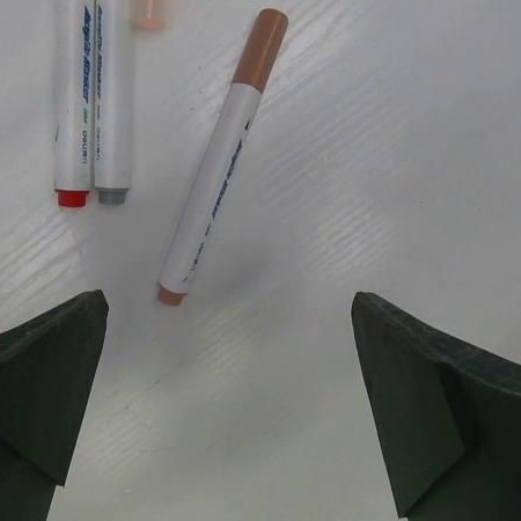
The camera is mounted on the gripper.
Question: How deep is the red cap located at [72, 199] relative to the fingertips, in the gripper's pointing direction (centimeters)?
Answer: About 4.2cm

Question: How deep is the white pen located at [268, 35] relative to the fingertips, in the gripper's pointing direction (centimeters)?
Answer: About 9.2cm

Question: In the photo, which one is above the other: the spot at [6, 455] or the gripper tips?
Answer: The gripper tips

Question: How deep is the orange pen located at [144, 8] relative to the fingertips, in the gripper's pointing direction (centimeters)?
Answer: About 9.2cm

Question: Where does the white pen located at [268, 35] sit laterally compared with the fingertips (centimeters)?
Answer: Right: 1.5cm

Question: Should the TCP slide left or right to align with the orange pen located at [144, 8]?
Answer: Left

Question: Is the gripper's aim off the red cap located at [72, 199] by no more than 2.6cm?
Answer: No

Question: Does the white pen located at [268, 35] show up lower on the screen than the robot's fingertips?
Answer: No

